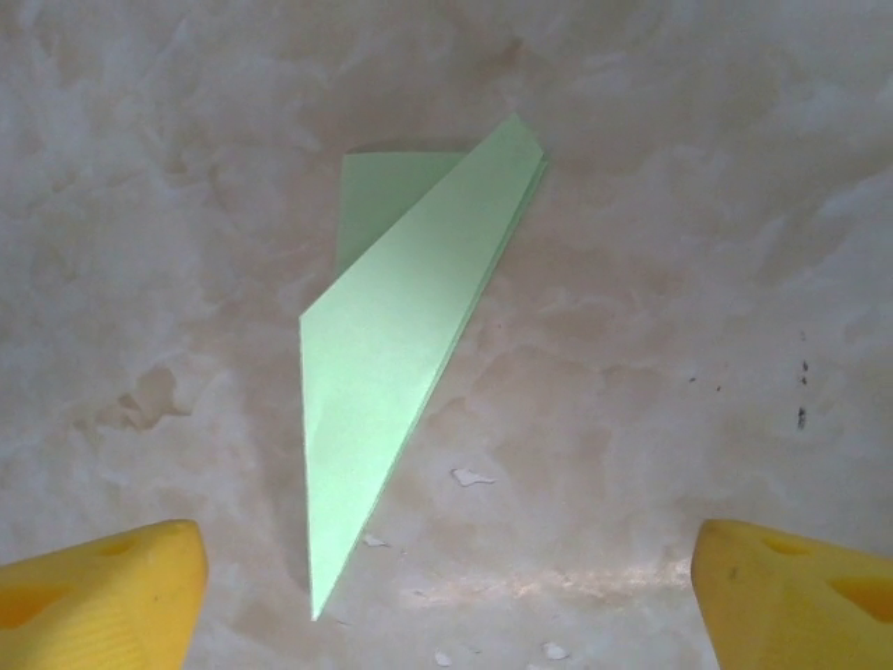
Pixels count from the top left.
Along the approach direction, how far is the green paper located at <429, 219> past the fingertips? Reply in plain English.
Something like 0.134 m.
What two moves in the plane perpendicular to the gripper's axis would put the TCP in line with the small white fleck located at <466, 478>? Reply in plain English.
The in-plane displacement from the gripper axis to the small white fleck located at <466, 478> amounts to 0.007 m to the right and 0.066 m down.
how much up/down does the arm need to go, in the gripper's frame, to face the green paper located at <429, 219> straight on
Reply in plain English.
Approximately 0.024 m up.
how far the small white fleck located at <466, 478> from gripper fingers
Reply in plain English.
I'd put it at 0.119 m.
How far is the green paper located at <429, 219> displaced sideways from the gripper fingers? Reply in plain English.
Roughly 0.007 m to the left for the green paper located at <429, 219>.
